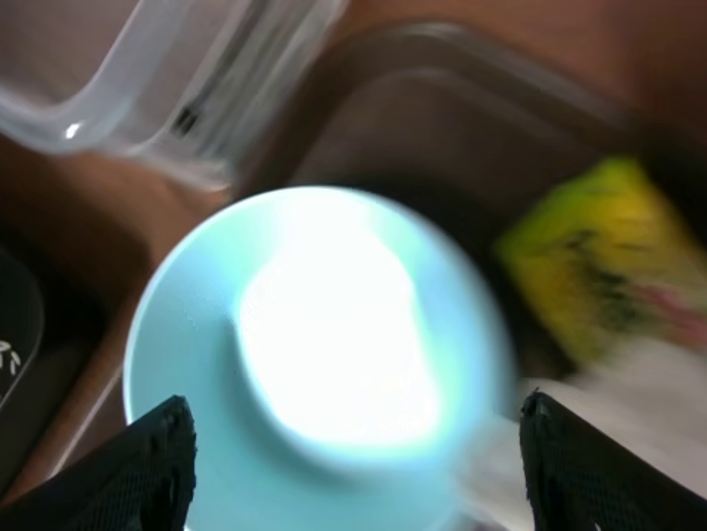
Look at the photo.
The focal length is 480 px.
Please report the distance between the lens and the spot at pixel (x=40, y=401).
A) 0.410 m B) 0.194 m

B

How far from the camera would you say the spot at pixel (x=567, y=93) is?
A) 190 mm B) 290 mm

A

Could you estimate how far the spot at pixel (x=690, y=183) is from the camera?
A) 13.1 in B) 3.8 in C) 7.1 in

C

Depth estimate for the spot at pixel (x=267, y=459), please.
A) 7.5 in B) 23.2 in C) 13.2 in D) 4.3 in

A

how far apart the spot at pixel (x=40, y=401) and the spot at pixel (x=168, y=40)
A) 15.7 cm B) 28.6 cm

A

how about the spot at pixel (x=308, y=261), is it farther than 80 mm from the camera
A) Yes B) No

A

